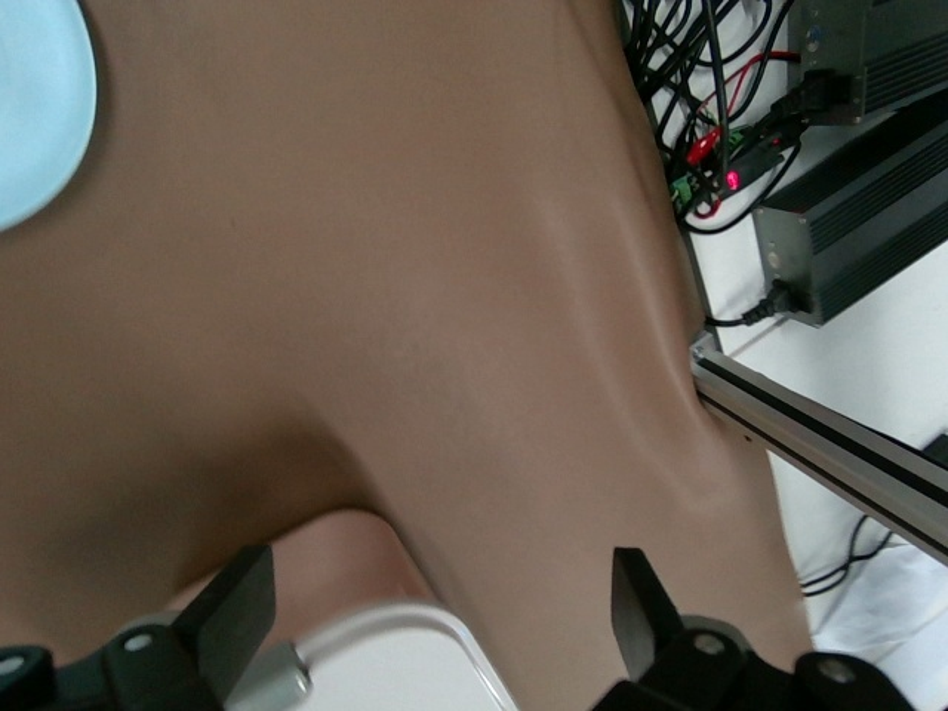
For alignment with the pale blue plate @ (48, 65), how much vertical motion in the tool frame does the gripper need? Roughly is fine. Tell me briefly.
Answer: Approximately 20 centimetres up.
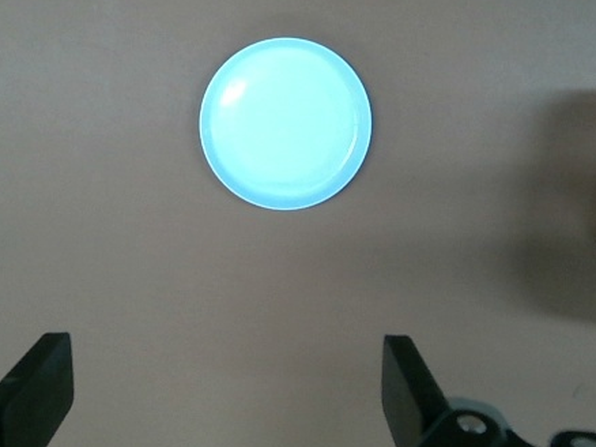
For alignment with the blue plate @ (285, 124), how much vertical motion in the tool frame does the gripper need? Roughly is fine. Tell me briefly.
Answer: Approximately 7 centimetres up.
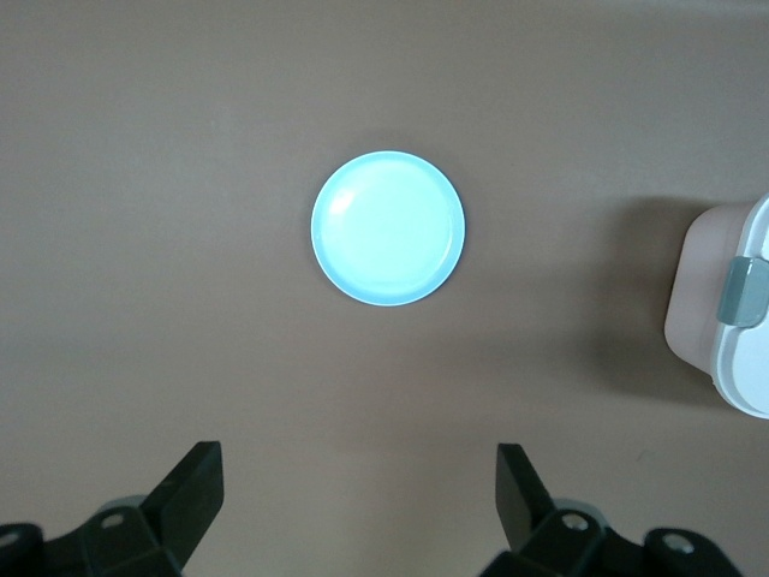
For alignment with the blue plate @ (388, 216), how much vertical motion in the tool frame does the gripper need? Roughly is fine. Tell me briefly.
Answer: Approximately 12 centimetres up.
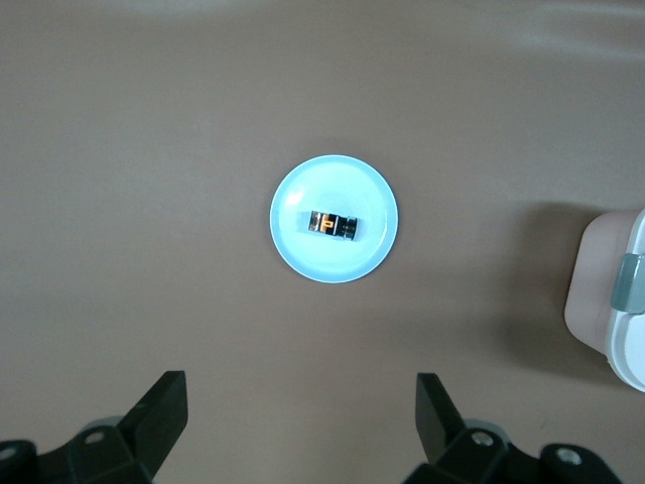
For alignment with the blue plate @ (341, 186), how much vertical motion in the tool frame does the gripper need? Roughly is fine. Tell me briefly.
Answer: Approximately 11 centimetres up.
